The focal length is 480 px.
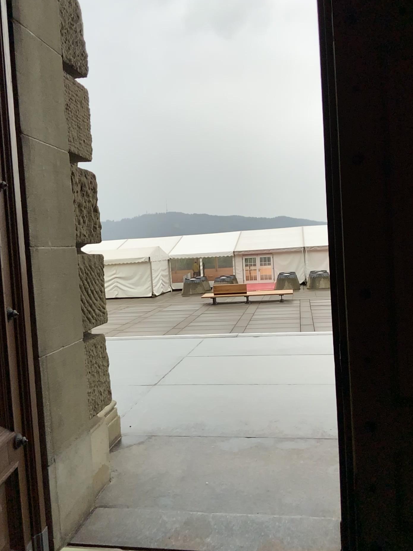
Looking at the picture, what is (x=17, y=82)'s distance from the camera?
6.80 feet

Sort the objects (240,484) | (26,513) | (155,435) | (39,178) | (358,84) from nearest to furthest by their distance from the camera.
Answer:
1. (358,84)
2. (26,513)
3. (39,178)
4. (240,484)
5. (155,435)

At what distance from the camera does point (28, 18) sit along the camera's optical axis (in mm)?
2181

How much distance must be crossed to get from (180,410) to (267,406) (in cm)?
76

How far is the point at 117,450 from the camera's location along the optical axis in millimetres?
3403

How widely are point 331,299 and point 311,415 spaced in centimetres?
210

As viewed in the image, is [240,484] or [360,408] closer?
[360,408]

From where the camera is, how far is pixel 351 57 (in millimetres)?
1809

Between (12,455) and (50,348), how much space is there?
540mm

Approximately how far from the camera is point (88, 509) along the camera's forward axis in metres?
2.65

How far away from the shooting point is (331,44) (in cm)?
186

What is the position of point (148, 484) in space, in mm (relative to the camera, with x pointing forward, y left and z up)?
(2889, 350, -1265)

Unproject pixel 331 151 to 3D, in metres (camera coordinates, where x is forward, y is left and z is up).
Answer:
(1.89, -0.50, 0.49)

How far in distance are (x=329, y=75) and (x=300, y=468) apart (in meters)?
2.28

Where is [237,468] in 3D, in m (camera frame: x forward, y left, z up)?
(3.04, -0.20, -1.23)

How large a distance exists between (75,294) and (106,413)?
39.4 inches

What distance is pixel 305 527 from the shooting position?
7.70 feet

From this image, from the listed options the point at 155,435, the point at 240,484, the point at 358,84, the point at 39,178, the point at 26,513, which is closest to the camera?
the point at 358,84

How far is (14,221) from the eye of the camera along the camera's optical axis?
1.99 meters

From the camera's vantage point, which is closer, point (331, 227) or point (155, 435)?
point (331, 227)

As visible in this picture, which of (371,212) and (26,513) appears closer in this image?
(371,212)

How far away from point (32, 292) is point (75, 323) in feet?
1.64

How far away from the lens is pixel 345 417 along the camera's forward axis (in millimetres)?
1921
